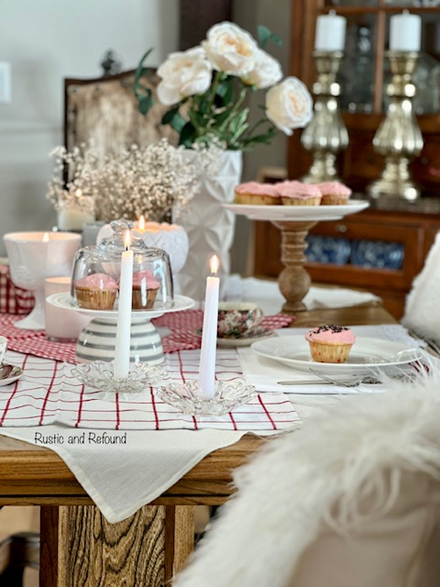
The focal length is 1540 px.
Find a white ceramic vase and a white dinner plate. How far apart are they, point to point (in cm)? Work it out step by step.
White ceramic vase: pixel (210, 225), depth ≈ 275.8 cm
White dinner plate: pixel (354, 363), depth ≈ 220.3 cm
Offset across the image ≈ 30.6 cm
Depth offset = 275.8 - 220.3 = 55.5 cm
Straight-line distance = √(offset across the image² + depth offset²) = √(30.6² + 55.5²) = 63.4 cm
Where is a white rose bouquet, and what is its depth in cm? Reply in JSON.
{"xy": [226, 90], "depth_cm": 282.4}
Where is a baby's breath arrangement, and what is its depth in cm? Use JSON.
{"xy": [130, 179], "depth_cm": 262.7}
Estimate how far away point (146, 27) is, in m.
4.160
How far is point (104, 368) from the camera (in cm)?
211.1
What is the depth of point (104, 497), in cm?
187.0
